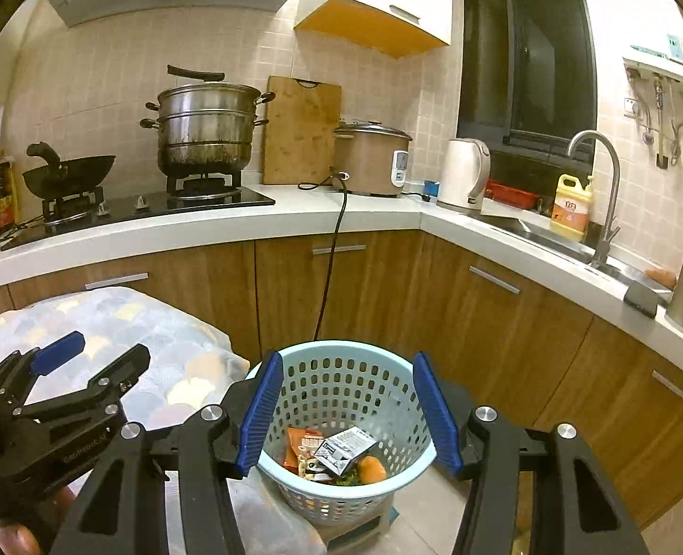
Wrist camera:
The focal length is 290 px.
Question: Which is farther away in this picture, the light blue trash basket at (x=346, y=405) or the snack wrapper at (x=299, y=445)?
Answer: the light blue trash basket

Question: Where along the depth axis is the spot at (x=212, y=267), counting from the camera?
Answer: 21.3 inches

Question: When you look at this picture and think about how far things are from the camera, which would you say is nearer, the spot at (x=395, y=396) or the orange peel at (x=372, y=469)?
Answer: the orange peel at (x=372, y=469)

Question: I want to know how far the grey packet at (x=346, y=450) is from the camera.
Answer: 15.1 inches

